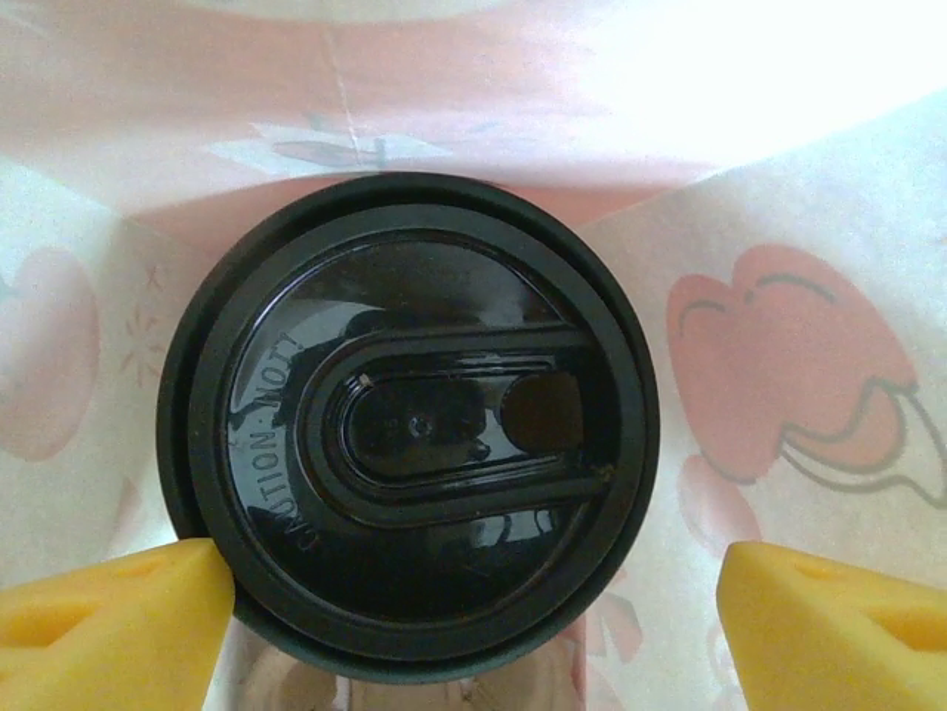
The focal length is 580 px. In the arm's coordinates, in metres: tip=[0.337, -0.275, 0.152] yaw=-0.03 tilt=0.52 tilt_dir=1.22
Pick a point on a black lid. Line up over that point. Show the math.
Black lid: at (409, 400)
Spot straight below the gripper: (465, 557)
Gap right in the image ≈ -0.009 m
Gap up in the image ≈ 0.028 m
Image right, in the arm's axes = (cos(yaw), sin(yaw)) = (cos(-0.03), sin(-0.03)) = (1.000, -0.030)
Image up, in the arm's axes = (-sin(yaw), cos(yaw)) = (0.030, 1.000)
Move = gap right × image right + gap up × image up = -0.009 × (1.000, -0.030) + 0.028 × (0.030, 1.000) = (-0.008, 0.028) m
Goal = tip + move = (0.337, -0.275) + (-0.008, 0.028) = (0.329, -0.247) m
Length of the move = √((-0.008)² + 0.028²) = 0.029 m
Already lined up (within 0.02 m)? 0.029 ≥ 0.02, so no
